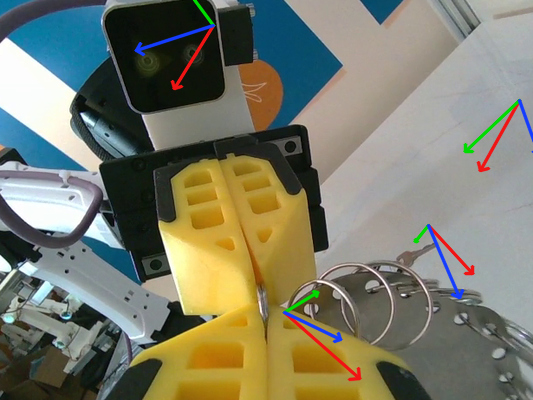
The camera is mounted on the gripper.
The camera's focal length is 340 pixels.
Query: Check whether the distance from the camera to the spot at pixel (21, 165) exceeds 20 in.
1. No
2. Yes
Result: 1
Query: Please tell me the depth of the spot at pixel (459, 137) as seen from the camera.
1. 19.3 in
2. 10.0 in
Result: 1
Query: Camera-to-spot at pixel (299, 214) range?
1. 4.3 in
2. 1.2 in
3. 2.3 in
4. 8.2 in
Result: 1
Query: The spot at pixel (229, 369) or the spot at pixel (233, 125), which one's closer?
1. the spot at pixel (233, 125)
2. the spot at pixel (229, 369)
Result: 2
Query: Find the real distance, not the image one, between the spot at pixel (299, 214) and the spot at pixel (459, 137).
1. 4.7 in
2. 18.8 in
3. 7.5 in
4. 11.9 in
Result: 2
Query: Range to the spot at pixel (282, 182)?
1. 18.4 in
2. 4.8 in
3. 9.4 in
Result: 2
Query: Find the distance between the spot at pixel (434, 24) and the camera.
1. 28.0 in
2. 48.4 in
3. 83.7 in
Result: 1
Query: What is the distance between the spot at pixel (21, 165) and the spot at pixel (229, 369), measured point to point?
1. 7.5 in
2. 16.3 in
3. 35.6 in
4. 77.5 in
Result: 2
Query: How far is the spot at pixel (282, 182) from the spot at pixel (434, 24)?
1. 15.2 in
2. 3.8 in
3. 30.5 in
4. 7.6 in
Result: 3
